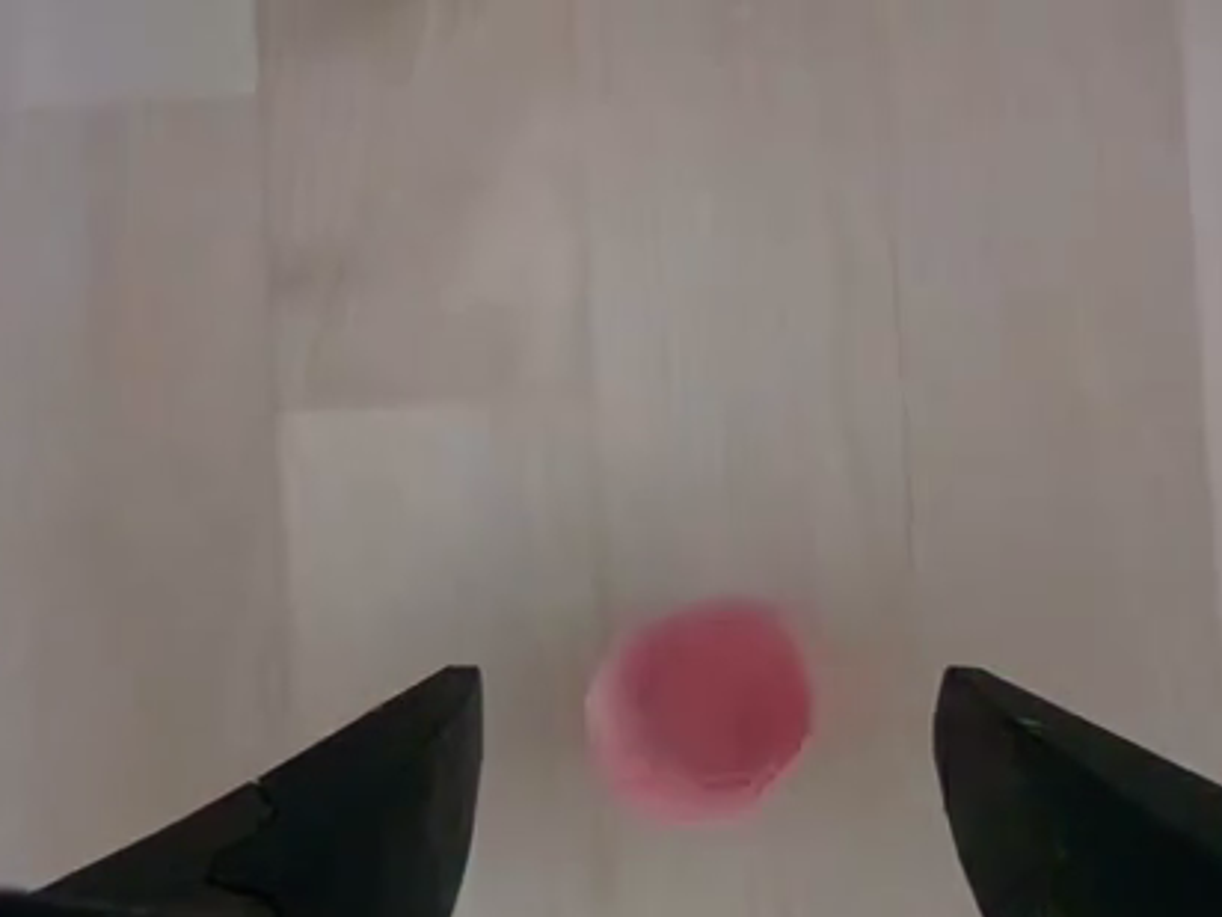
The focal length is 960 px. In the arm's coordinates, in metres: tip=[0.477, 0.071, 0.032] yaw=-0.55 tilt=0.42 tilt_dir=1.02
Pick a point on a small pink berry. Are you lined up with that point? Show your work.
Small pink berry: at (701, 704)
Going straight down, the gripper lands at: (698, 686)
Gap right in the image ≈ 0.000 m
Gap up in the image ≈ -0.002 m
Image right, in the arm's axes = (cos(yaw), sin(yaw)) = (cos(-0.55), sin(-0.55)) = (0.853, -0.523)
Image up, in the arm's axes = (-sin(yaw), cos(yaw)) = (0.523, 0.853)
Move = gap right * image right + gap up * image up = 0.000 * (0.853, -0.523) + (-0.002) * (0.523, 0.853) = (-0.001, -0.002) m
New position = tip + move = (0.477, 0.071) + (-0.001, -0.002) = (0.476, 0.069) m
Distance to move = sqrt((-0.001)^2 + (-0.002)^2) = 0.002 m
Lined up (within 0.02 m)? 0.002 < 0.02, so yes
